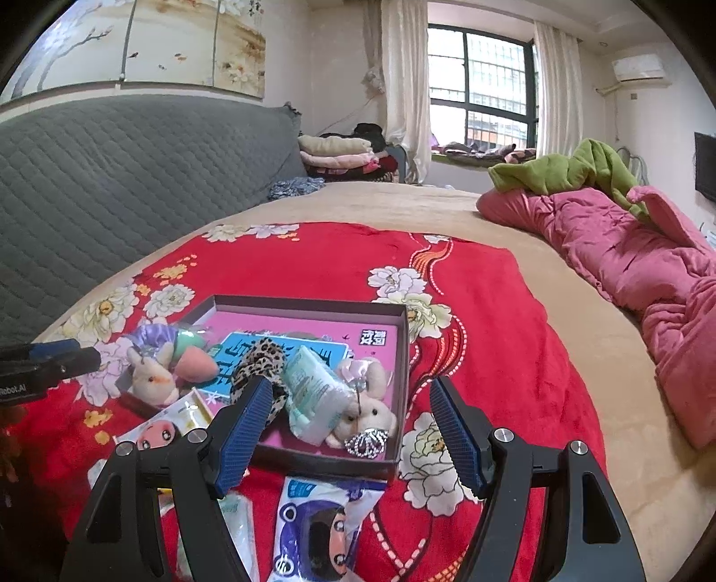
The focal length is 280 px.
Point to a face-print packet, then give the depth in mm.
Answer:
(166, 430), 166 mm

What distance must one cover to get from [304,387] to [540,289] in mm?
501

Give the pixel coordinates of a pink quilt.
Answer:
(627,250)

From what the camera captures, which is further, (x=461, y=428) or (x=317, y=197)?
(x=317, y=197)

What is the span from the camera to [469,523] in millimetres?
128

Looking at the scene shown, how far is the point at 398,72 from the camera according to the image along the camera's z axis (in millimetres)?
1900

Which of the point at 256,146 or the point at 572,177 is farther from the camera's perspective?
the point at 256,146

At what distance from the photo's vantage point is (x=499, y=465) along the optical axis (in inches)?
2.44

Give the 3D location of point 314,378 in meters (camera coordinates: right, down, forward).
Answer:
(-0.030, 0.055, 0.206)

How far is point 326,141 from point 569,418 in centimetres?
200.5

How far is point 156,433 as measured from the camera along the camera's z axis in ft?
0.536

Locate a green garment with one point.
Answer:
(573, 168)

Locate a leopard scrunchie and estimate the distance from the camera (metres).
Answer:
[260,365], 0.230 metres

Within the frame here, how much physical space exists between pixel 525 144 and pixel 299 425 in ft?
13.060

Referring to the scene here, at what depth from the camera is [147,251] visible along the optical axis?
662mm

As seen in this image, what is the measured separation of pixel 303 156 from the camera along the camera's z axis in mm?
1719

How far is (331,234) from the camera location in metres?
0.657

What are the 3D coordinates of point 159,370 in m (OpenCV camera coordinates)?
(-0.202, 0.067, 0.232)

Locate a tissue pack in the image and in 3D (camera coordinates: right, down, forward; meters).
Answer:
[313,394], at (-0.029, 0.065, 0.196)

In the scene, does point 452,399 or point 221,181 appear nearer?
point 452,399

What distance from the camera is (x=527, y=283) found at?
0.488 metres

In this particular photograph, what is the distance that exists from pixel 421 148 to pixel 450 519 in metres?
2.723

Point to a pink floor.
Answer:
(313, 325)
